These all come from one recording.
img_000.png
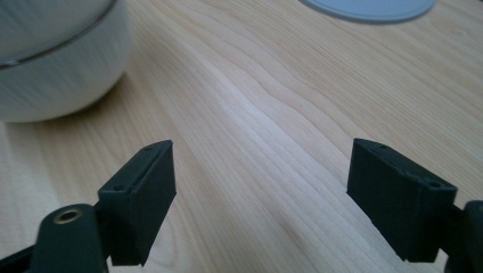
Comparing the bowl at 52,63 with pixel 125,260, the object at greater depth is the bowl at 52,63.
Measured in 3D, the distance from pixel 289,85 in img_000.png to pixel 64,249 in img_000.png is 0.166 m.
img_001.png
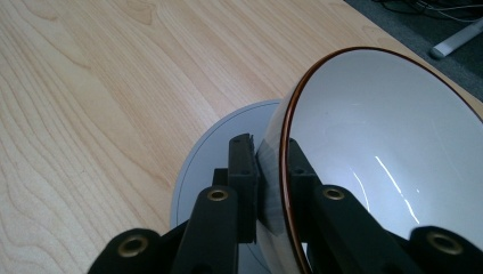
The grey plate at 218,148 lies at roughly 0.162 m from the camera.
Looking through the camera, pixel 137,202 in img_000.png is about 0.065 m away.
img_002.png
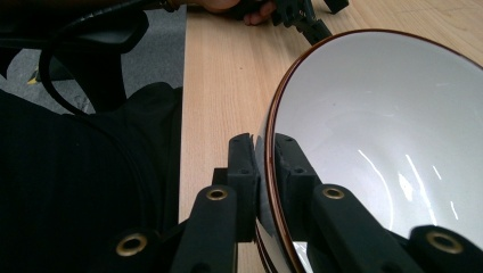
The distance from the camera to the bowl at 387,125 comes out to 0.169 m.
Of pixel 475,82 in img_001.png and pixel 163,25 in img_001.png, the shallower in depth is pixel 163,25 in img_001.png.
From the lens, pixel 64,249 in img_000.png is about 0.050 m away.
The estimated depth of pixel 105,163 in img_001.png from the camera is 0.155 m.
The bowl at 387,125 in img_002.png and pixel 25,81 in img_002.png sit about 1.576 m from each other.
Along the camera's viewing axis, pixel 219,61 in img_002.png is 0.295 m out.
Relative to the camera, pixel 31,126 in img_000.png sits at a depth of 0.160 m.
